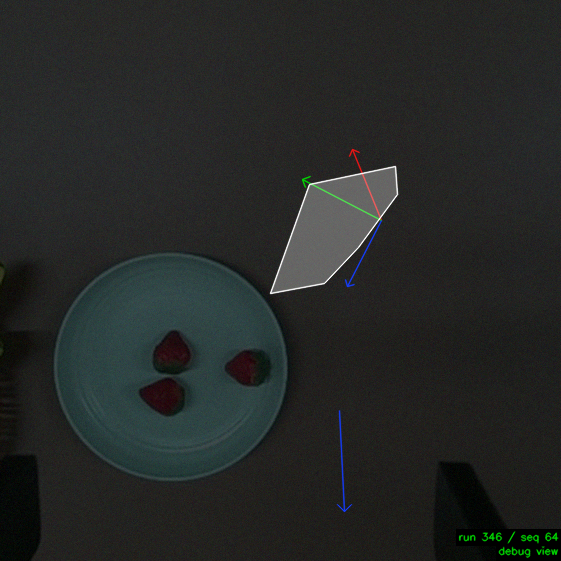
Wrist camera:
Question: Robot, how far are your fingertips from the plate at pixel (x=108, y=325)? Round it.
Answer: Looks like 45 cm.

